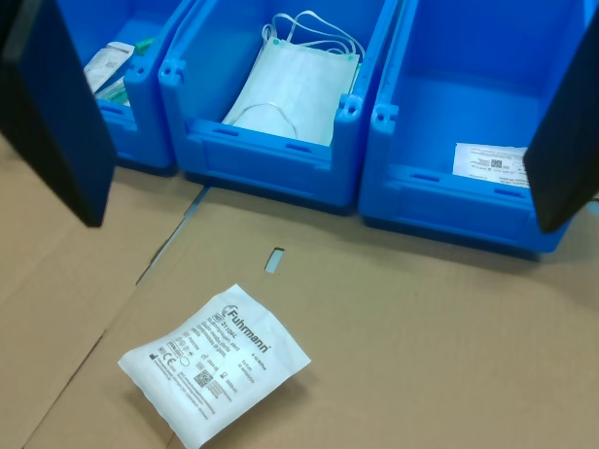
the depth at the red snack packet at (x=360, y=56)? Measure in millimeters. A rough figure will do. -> I can't answer that: there isn't a red snack packet in the photo.
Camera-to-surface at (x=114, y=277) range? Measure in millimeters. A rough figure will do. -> Its depth is about 427 mm.
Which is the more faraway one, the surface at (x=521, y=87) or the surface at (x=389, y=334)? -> Looks like the surface at (x=521, y=87).
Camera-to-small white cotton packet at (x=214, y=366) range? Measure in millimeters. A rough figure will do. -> It's 343 mm away.
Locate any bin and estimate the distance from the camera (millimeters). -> (x=453, y=202), 434 mm
